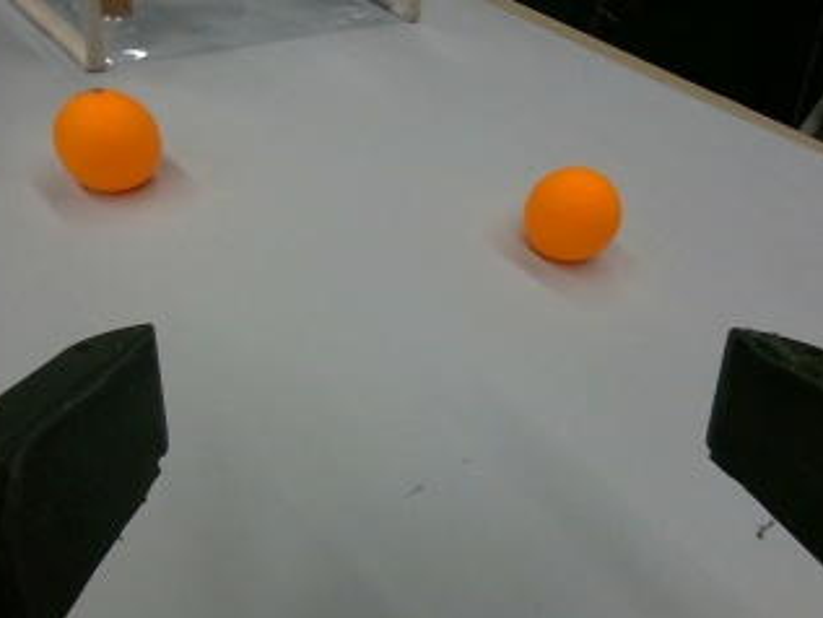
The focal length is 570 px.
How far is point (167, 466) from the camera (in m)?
0.156
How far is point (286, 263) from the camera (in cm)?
22.2
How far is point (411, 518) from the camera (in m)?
0.156
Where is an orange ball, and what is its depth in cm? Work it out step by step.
Pixel: (105, 125)
Edge pixels: (106, 89), (106, 190)
Apparent size = 190 - 89 = 101 px
Real size: about 3.9 cm
Depth = focal length * real size / apparent size = 570 * 3.9 / 101 = 22.0 cm
